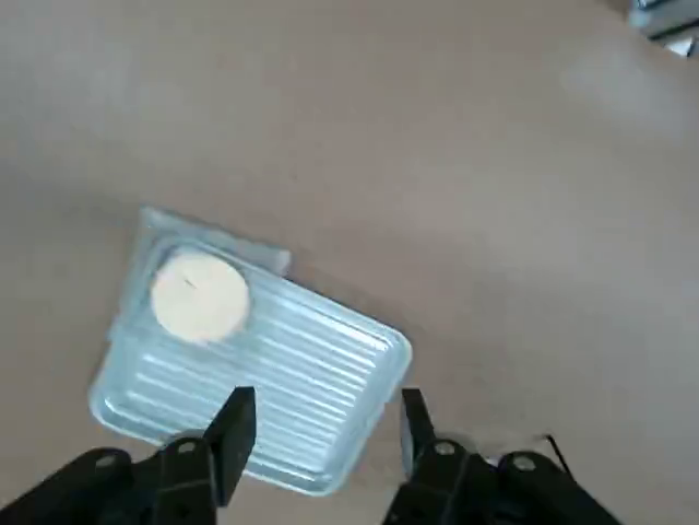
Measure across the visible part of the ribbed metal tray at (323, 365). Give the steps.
True span ~ 26.6 cm
Opposite edges: (117, 321), (378, 416)
Span in the image = sqrt((378 - 117)**2 + (416 - 321)**2) = 278 px
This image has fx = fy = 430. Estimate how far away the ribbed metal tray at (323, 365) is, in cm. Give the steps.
Depth = focal length * true span / span in the image = 430 * 26.6 / 278 = 41.1 cm
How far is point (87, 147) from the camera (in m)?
0.347
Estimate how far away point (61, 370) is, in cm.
38.7
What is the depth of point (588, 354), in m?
0.470
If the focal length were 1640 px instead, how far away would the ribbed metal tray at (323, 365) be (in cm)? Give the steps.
Depth = focal length * true span / span in the image = 1640 * 26.6 / 278 = 156.9 cm
